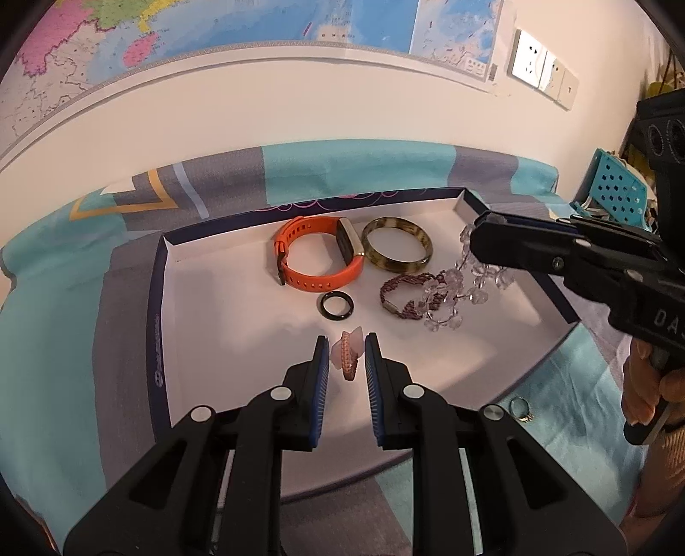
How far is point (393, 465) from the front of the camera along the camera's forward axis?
0.303 feet

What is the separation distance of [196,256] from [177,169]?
104 mm

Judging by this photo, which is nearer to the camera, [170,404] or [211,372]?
[170,404]

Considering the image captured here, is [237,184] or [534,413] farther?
[237,184]

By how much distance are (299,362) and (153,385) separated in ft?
0.283

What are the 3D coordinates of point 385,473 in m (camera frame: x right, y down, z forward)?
(0.022, 0.106, 0.111)

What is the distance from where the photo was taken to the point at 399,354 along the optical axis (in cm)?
15.8

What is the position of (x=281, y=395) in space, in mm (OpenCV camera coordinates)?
(-20, 39, 77)

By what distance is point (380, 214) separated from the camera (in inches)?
9.28

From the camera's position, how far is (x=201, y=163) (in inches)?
8.43

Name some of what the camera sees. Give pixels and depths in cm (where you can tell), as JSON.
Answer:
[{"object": "purple beaded bracelet", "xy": [406, 295]}, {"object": "gold ring", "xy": [520, 409]}, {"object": "dark-rimmed white box", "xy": [156, 299], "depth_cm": 13.5}, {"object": "small black ring", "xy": [336, 306]}, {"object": "mottled olive bangle", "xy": [395, 249]}, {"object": "orange watch band", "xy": [314, 261]}]

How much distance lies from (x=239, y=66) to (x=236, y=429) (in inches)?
10.60

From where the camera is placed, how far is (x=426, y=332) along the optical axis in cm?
17.0

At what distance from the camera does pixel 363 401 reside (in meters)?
0.136

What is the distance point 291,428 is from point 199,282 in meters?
0.145

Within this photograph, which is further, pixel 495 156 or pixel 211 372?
pixel 495 156

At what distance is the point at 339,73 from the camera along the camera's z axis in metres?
0.209

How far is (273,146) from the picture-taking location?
240 millimetres
